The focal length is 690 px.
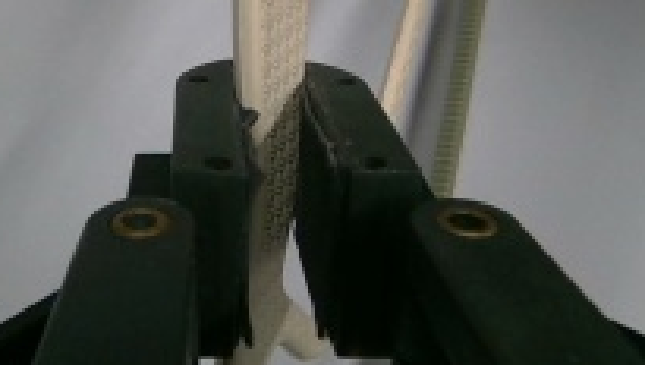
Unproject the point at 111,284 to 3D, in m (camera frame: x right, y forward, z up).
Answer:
(-0.020, 0.065, -0.010)

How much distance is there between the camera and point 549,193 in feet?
0.690

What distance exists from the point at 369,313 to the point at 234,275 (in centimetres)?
1.7

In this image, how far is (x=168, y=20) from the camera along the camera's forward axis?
0.177 meters

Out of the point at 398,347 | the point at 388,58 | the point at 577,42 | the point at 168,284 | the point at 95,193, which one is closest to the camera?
the point at 168,284

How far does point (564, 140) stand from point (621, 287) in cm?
4.5

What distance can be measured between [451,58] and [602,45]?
0.199 feet

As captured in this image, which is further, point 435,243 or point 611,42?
point 611,42

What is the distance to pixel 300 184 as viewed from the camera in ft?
0.336

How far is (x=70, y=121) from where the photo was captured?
15.9 cm

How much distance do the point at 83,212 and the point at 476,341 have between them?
11.4cm

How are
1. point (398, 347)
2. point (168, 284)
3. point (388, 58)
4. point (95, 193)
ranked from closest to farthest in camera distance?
point (168, 284) → point (398, 347) → point (95, 193) → point (388, 58)

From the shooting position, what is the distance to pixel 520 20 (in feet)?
0.745

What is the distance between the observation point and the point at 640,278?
21.5 cm

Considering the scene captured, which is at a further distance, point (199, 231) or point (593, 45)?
point (593, 45)

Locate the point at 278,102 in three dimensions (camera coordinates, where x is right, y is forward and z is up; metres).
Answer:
(-0.007, 0.101, 0.012)

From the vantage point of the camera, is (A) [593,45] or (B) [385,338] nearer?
(B) [385,338]

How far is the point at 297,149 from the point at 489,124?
0.384 ft

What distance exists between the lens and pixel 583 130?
0.732 feet

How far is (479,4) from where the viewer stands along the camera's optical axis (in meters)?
0.219

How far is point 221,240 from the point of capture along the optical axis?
3.24 inches

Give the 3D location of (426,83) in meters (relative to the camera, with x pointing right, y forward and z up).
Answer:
(0.030, 0.204, 0.029)

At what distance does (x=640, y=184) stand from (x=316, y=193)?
0.165 meters
